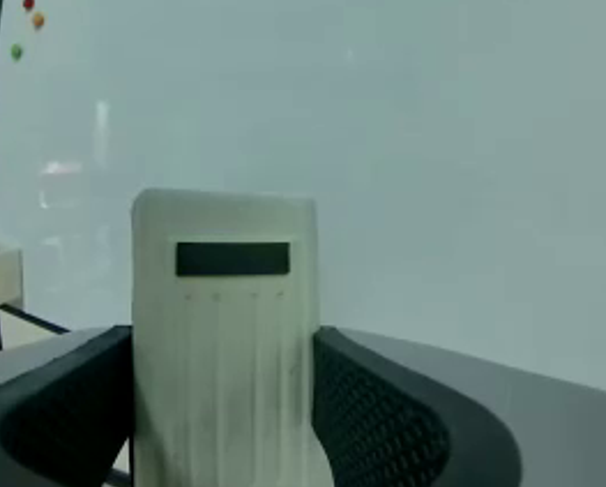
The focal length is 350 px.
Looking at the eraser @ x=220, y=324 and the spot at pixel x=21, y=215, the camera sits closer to the eraser @ x=220, y=324.
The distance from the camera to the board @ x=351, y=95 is forty-one centimetres.
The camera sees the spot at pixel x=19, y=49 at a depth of forty-six centimetres.
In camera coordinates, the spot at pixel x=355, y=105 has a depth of forty-one centimetres.
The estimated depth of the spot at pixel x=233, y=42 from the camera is forty-one centimetres.
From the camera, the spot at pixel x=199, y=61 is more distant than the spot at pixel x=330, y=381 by thirty-three centimetres.
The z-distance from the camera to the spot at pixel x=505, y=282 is forty-three centimetres.
